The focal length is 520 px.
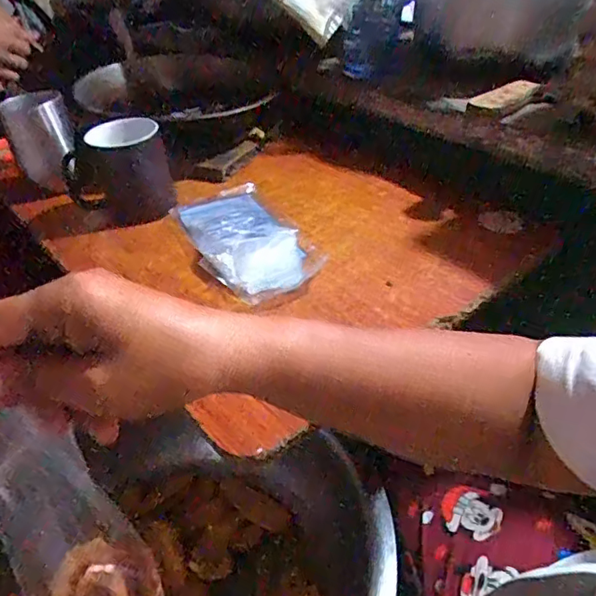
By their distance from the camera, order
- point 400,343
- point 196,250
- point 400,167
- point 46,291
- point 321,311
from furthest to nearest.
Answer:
point 400,167 → point 196,250 → point 321,311 → point 400,343 → point 46,291

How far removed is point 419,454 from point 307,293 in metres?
0.20

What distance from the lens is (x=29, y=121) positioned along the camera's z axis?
0.66 m

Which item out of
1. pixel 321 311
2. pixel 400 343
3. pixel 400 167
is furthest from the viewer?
pixel 400 167

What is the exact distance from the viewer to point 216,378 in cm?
23.5

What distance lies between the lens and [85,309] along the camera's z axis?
22.1cm

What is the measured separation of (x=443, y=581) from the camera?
1.550 feet

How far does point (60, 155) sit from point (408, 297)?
48.7 cm

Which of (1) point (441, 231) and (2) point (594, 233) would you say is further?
(1) point (441, 231)

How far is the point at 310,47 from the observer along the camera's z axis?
2.323 feet

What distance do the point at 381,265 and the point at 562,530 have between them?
11.52 inches

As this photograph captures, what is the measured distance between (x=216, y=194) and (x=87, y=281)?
18.02 inches

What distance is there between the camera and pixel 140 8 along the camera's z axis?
82.5 centimetres

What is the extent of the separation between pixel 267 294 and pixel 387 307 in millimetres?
112

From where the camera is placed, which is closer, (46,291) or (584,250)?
(46,291)

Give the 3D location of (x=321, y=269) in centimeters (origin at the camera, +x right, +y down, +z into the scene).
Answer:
(2.3, -2.8, 52.0)

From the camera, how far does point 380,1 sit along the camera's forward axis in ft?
2.14

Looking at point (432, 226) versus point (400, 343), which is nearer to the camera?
point (400, 343)

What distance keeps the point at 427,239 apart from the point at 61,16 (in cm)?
104.5

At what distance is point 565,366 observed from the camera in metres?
0.30

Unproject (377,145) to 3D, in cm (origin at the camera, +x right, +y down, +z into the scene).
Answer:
(11.0, -21.4, 73.0)

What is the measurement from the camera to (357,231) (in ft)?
1.89

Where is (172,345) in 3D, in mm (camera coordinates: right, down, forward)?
(-55, 21, 228)
